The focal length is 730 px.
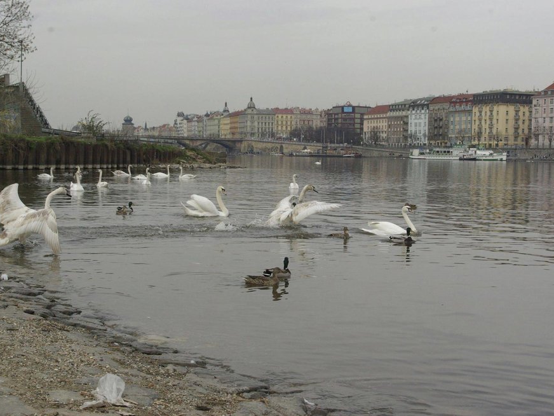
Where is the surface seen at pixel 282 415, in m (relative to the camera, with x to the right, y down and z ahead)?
(0.05, 1.90, 6.68)

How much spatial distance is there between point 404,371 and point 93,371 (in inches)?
139

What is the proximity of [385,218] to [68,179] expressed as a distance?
27.6 meters

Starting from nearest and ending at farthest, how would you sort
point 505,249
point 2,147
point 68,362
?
1. point 68,362
2. point 505,249
3. point 2,147

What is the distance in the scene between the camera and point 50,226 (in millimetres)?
14828

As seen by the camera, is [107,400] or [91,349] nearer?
[107,400]

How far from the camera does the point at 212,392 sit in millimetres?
7147

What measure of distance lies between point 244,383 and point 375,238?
39.9ft

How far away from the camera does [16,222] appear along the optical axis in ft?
49.7

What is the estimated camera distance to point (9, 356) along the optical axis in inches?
286

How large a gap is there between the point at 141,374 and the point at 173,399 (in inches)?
33.8

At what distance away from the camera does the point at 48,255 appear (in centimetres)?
1532

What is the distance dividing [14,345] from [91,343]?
1036 mm

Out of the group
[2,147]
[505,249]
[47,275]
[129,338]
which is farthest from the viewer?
[2,147]

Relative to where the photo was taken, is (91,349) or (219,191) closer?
(91,349)

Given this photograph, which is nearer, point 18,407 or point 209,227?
point 18,407

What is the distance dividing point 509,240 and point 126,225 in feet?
35.1

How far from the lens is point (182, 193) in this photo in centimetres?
3602

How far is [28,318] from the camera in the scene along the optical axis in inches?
366

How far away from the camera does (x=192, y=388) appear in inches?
281

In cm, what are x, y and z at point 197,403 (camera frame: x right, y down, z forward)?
(-72, 178, 661)

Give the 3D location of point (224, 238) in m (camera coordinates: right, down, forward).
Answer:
(-1.36, 0.80, 18.76)

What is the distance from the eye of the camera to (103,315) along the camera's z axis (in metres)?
10.4
